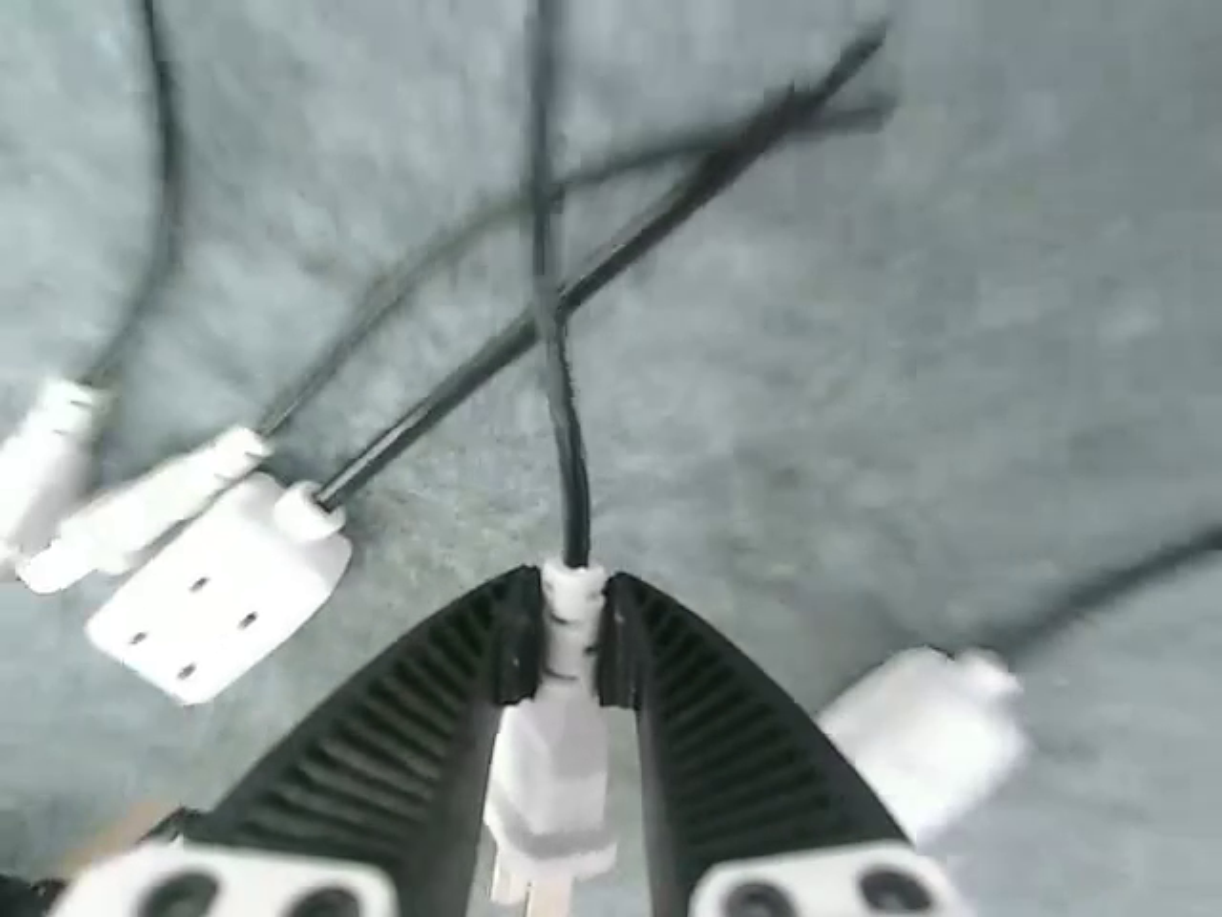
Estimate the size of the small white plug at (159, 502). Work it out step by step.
True size: about 5.5 cm
Edge pixels: (31, 588), (258, 436)
Size in the image = sqrt((258 - 31)^2 + (588 - 436)^2) = 273 px
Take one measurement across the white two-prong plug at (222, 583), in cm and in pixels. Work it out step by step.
True size: about 2.9 cm
Edge pixels: (179, 536), (277, 645)
Size in the image = sqrt((277 - 179)^2 + (645 - 536)^2) = 147 px
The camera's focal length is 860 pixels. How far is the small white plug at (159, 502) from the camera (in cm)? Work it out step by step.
Depth = focal length * true size / size in the image = 860 * 5.5 / 273 = 17.3 cm
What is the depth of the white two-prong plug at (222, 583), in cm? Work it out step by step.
Depth = focal length * true size / size in the image = 860 * 2.9 / 147 = 17.0 cm
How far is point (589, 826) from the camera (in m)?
0.134
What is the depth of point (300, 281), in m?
0.156
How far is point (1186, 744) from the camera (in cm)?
19.6
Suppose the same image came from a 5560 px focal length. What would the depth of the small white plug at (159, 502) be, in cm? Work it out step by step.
Depth = focal length * true size / size in the image = 5560 * 5.5 / 273 = 112.0 cm
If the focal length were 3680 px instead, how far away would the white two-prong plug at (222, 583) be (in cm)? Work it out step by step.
Depth = focal length * true size / size in the image = 3680 * 2.9 / 147 = 72.6 cm
